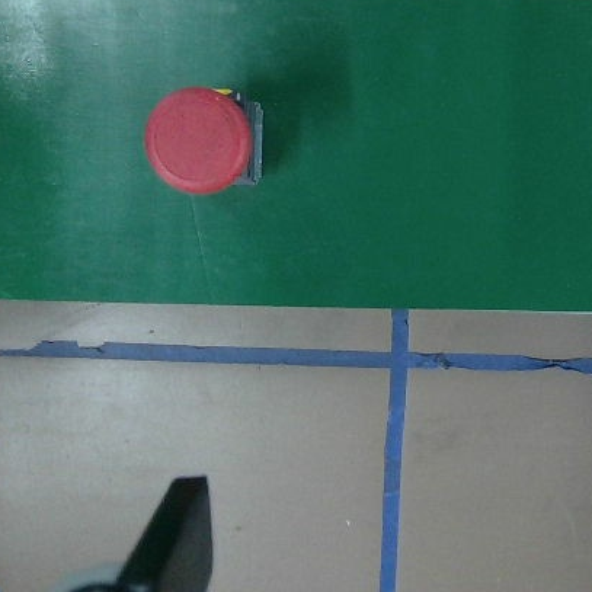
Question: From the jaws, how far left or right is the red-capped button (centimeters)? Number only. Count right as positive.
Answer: -7.4

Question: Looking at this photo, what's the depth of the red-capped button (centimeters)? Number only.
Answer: 25.6

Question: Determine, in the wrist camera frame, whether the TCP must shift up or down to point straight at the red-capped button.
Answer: up

